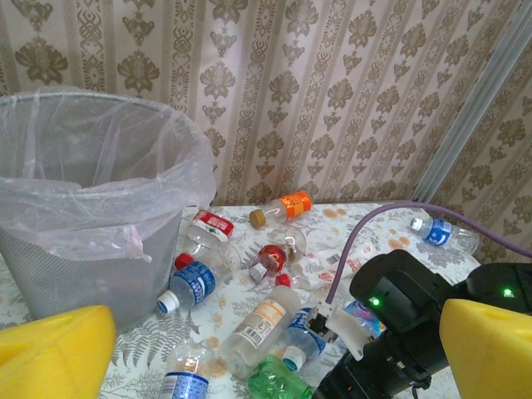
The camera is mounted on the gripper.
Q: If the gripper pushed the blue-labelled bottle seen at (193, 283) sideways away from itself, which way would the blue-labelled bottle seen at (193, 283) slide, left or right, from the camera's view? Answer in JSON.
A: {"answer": "left"}
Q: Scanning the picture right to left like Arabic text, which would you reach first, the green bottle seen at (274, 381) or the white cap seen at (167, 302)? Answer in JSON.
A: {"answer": "the green bottle"}
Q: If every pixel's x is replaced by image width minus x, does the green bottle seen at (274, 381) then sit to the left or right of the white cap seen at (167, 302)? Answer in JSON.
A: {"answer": "left"}
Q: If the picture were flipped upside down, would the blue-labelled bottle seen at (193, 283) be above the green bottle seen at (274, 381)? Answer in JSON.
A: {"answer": "no"}
